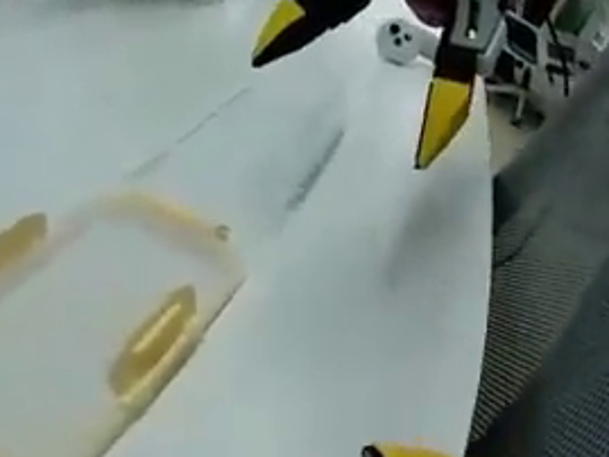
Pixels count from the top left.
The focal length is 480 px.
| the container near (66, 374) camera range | 19.1 cm |
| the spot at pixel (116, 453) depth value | 17.0 cm |
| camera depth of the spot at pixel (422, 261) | 30.8 cm |
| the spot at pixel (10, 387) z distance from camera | 17.6 cm |
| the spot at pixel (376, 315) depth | 26.4 cm |
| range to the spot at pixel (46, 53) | 49.8 cm |
